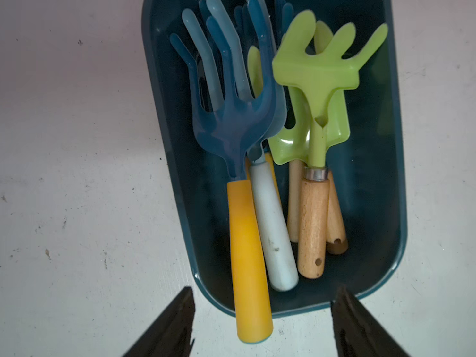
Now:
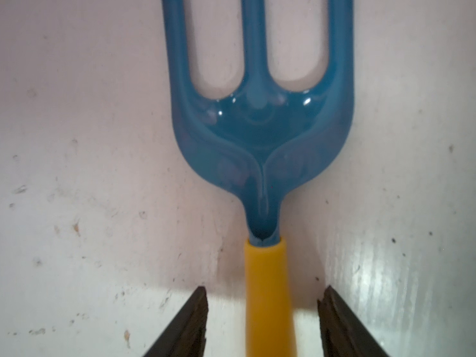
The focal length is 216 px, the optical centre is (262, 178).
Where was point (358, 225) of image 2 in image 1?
[144, 156]
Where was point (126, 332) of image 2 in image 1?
[46, 249]
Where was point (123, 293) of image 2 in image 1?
[38, 227]
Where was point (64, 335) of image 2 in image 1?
[7, 266]
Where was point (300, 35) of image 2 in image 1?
[94, 82]
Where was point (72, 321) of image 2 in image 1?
[11, 255]
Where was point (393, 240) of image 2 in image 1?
[160, 159]
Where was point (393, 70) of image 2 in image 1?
[135, 89]
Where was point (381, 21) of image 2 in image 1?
[124, 72]
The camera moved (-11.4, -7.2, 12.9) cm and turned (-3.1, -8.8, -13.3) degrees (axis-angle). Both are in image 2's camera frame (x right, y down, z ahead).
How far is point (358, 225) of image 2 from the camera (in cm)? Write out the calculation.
Match in image 1: (144, 156)
Lens distortion: small
Corrected for the turn = (144, 156) rotated by (3.1, 8.8, 13.3) degrees = (192, 125)
Disparity in x = 192 − 358 = -166 px
Pixels from centre = 192 − 262 = -70 px
Depth = (focal length × move right − pixels from centre × move ahead) / disparity = (216 × (-11.4) − (-70) × 12.9) / (-166) = (-2462.4 − (-903)) / (-166) = -1559.4 / (-166) = 9.4 cm
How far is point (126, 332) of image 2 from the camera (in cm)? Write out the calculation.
Match in image 1: (46, 249)
Lens distortion: small, but non-square pixels can throw off triangulation
Depth by eye ≈ 11.7 cm
